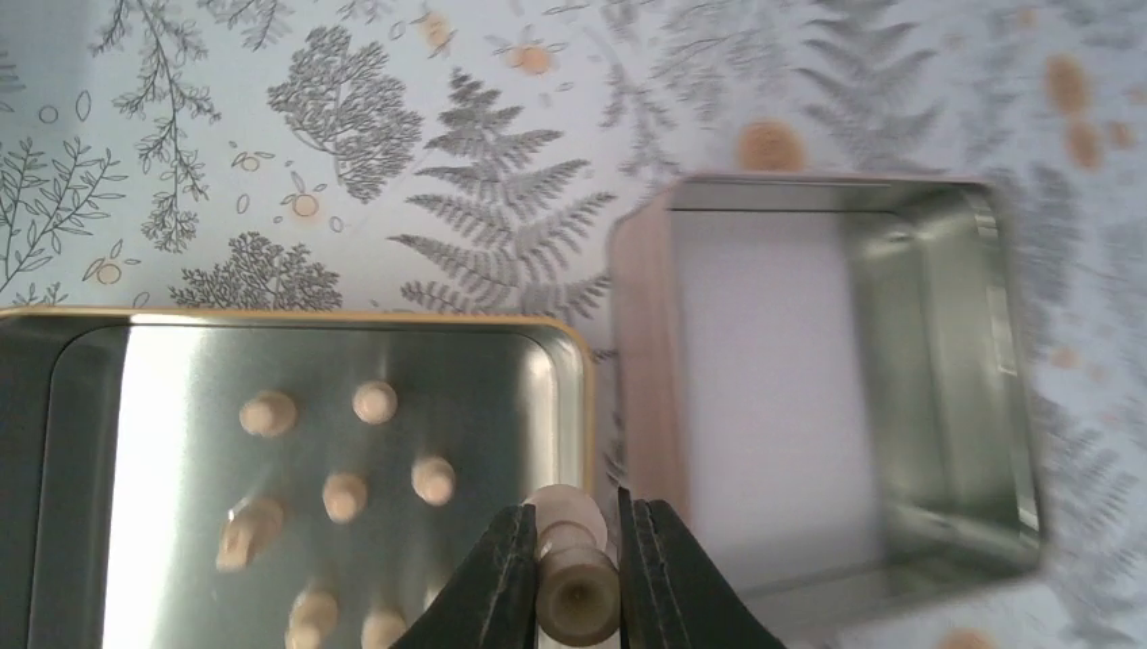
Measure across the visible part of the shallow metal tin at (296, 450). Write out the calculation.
Real size ~ 10.6 cm
Endpoints: (296, 314), (296, 595)
Apparent size = 595 - 314 = 281 px
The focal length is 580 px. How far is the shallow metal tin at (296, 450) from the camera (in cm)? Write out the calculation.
Depth = focal length * real size / apparent size = 580 * 10.6 / 281 = 21.9 cm
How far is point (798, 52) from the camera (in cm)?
31.1
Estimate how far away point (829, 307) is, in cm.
30.3
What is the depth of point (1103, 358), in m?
0.356
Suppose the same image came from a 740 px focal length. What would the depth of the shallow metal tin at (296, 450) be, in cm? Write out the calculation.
Depth = focal length * real size / apparent size = 740 * 10.6 / 281 = 27.9 cm
